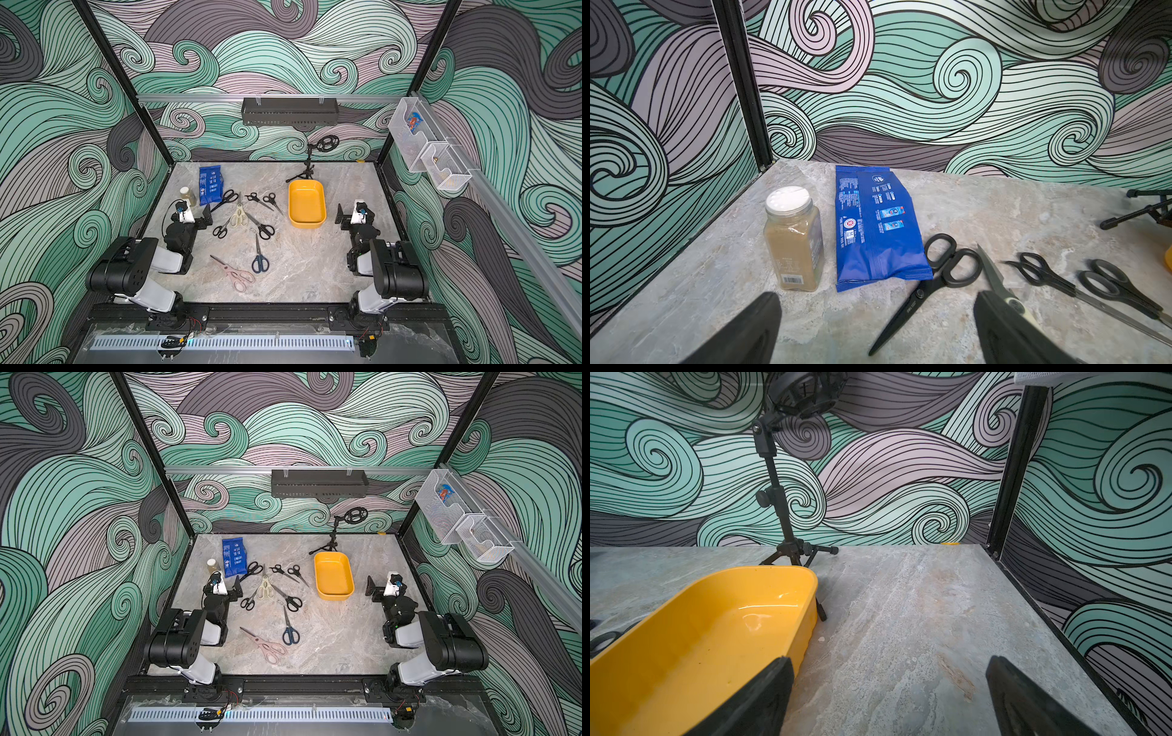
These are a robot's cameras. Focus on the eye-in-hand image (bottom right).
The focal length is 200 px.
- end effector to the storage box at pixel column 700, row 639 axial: 4.5 in
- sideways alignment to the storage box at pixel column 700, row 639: 9.1 in left
